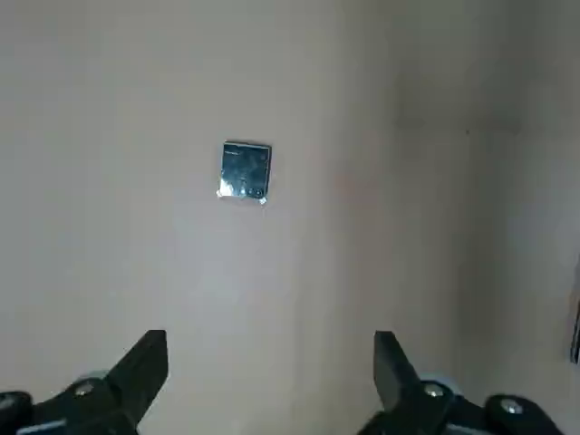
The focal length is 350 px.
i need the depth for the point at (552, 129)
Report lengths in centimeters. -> 55.7 centimeters
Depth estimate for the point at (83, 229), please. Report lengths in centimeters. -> 58.1 centimeters
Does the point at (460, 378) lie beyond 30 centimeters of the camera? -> yes
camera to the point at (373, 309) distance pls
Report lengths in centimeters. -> 60.1 centimeters
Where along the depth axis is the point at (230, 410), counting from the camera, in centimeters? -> 63.0 centimeters
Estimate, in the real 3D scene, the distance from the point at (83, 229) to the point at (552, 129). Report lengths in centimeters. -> 78.0 centimeters
